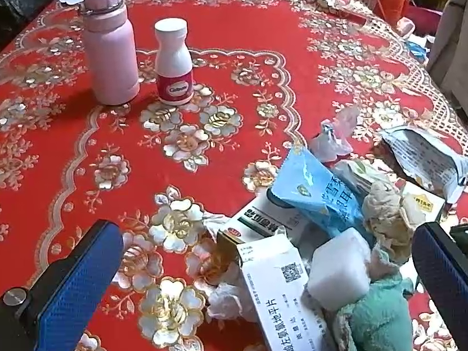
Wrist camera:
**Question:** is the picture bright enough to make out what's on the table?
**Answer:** yes, it's bright enough to see the things on the table, though the image is a bit soft.

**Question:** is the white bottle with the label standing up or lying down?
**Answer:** it's standing upright on the table.

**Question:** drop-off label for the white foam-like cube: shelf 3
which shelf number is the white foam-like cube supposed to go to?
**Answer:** it should go to shelf 3.

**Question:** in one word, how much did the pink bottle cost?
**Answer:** unknown

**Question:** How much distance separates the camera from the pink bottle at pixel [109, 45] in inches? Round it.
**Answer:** 15 inches

